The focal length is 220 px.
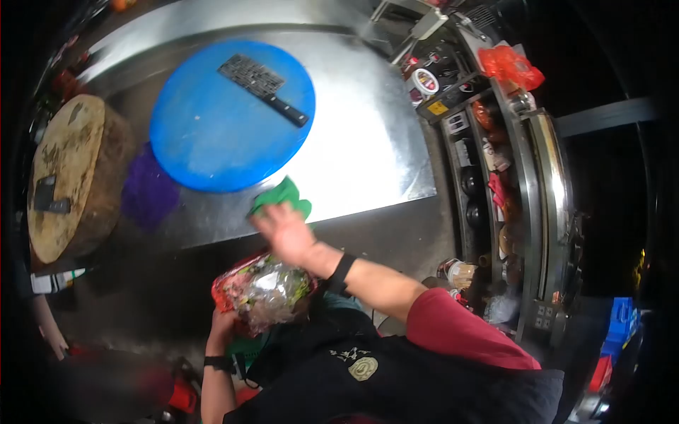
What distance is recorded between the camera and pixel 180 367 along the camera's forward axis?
2.593 ft

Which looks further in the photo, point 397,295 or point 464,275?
point 464,275

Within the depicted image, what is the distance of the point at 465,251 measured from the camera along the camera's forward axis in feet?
5.13

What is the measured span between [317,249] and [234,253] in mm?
1446

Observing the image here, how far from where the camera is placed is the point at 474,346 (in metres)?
0.17

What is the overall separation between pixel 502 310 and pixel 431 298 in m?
1.58

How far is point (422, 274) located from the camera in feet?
5.26

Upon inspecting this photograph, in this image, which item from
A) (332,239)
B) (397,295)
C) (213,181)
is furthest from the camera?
(332,239)

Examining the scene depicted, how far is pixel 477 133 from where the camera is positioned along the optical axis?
4.155ft

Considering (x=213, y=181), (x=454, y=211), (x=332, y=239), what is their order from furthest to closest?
(x=454, y=211) > (x=332, y=239) > (x=213, y=181)

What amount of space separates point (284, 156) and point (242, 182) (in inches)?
4.16

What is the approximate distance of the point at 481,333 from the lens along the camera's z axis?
0.19 meters

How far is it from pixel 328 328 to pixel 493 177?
145.5 centimetres

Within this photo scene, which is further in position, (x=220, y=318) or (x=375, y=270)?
(x=220, y=318)

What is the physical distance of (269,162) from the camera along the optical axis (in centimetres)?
43.6

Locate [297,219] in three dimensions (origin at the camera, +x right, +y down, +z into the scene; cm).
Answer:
(-9.1, 1.4, 43.1)

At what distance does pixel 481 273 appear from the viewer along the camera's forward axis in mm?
1465

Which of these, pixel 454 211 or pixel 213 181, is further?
pixel 454 211

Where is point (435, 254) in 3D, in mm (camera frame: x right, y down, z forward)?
(760, 338, 1656)

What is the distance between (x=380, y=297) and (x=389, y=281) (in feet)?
0.10

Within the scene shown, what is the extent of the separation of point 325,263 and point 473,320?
0.27 metres

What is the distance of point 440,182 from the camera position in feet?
5.71

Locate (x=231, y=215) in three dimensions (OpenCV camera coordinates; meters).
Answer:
(-0.246, 0.005, 0.433)
